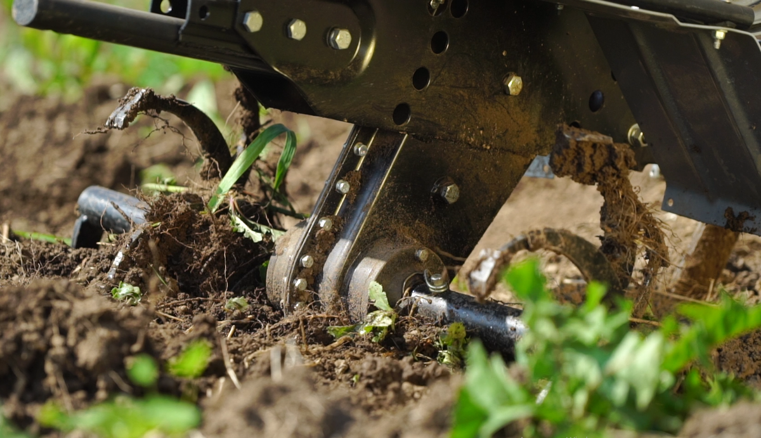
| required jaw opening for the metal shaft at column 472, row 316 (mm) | 21 |
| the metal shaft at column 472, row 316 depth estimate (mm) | 813 |
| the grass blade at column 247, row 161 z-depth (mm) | 944 |
